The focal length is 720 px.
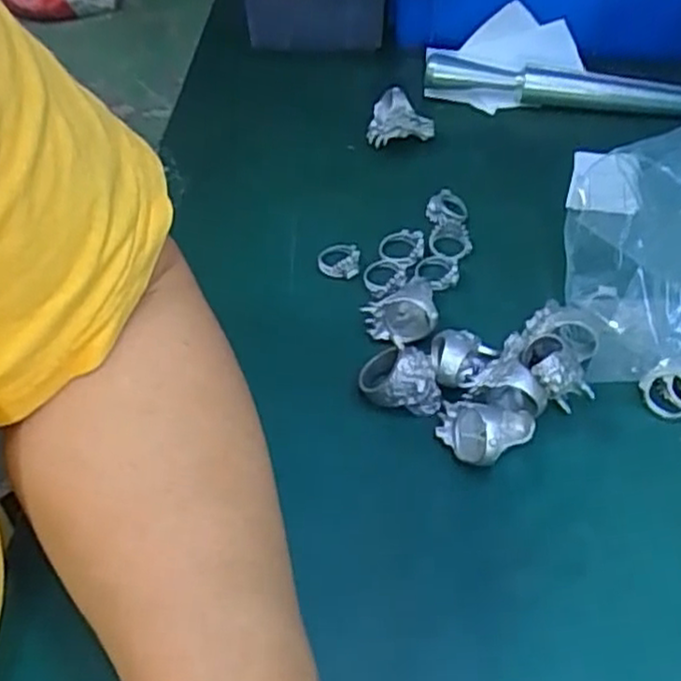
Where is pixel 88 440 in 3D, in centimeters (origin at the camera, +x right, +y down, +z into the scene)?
(-8.0, 3.2, 23.1)

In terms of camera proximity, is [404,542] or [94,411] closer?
[94,411]

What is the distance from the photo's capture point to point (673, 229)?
30.9cm

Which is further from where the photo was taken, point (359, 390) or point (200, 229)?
point (200, 229)

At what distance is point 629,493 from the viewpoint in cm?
29.4

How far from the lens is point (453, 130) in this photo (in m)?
0.458

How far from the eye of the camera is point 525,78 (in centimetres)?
43.6

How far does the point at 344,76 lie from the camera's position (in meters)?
0.462

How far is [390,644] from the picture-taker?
0.262 metres

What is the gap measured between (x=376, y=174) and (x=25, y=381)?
25.1 centimetres

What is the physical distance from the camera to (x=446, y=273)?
0.359 meters

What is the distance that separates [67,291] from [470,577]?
0.179 m

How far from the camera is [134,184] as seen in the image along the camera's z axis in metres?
0.243

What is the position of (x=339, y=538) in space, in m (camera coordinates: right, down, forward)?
(0.000, 0.078, 0.283)

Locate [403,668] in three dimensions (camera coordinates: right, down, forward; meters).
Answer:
(0.023, 0.118, 0.257)

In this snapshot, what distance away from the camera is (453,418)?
0.988 feet

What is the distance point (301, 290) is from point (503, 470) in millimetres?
135

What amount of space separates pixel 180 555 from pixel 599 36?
16.74 inches

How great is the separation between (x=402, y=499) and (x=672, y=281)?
15.2 centimetres

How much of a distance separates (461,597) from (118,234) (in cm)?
18.1

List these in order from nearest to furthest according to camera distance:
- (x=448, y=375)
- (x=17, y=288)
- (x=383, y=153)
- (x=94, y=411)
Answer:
(x=17, y=288) → (x=94, y=411) → (x=448, y=375) → (x=383, y=153)

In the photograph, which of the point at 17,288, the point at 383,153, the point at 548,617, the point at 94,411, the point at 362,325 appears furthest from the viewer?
the point at 383,153
